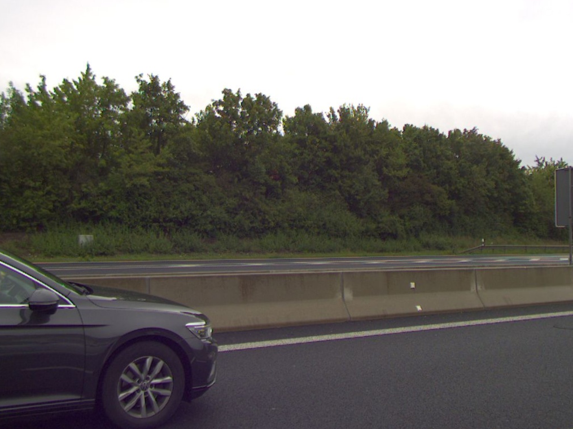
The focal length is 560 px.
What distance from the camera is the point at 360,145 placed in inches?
2183

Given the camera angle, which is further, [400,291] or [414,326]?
[400,291]

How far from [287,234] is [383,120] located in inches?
661

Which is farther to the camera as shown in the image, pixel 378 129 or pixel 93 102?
pixel 378 129

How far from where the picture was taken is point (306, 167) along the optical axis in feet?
160

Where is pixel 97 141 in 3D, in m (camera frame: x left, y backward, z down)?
(14.34, -41.23, -5.31)

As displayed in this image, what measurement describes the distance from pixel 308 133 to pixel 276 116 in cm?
527

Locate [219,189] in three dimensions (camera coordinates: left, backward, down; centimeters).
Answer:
(493, -4020, -177)

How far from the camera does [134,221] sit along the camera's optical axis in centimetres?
3516

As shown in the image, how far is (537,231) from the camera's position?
69.7 metres

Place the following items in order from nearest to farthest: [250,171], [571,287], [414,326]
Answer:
[414,326], [571,287], [250,171]

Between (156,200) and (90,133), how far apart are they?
19.9 ft

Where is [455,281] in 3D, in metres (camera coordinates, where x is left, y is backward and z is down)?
(-3.33, -11.32, 1.28)

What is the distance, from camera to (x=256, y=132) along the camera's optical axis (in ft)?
140

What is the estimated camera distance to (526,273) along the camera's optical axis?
41.6 feet

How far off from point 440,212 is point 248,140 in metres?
23.6

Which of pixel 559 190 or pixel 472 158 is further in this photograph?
pixel 472 158

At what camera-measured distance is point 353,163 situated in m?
50.8

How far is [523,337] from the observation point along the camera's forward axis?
7.98 m

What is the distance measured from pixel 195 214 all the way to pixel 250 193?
5109 millimetres

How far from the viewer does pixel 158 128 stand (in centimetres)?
3868

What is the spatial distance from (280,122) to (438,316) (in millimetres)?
42466

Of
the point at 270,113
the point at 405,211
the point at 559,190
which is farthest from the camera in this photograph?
the point at 405,211
